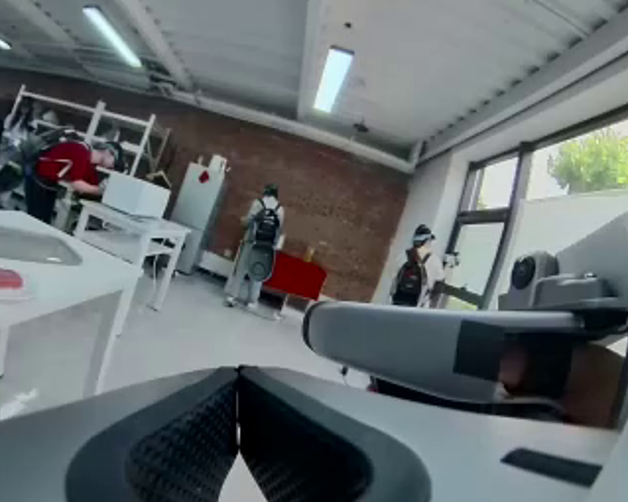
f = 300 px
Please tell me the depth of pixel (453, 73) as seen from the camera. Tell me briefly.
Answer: The camera is separated from pixel (453, 73) by 2.48 m.
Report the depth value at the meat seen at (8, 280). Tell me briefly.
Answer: Seen from the camera, the meat seen at (8, 280) lies at a depth of 0.36 m.
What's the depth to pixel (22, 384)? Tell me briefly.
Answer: The distance between the lens and pixel (22, 384) is 0.85 m.
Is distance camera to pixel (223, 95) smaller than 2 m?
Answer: Nope.
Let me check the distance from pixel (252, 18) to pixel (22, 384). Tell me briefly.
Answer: Pixel (252, 18) and pixel (22, 384) sit about 3.30 m from each other.
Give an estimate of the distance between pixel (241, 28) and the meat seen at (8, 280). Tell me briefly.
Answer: The Euclidean distance from pixel (241, 28) to the meat seen at (8, 280) measures 3.19 m.
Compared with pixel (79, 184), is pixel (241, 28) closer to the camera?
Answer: Nope.
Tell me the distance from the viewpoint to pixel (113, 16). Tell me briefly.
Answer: Seen from the camera, pixel (113, 16) lies at a depth of 2.40 m.
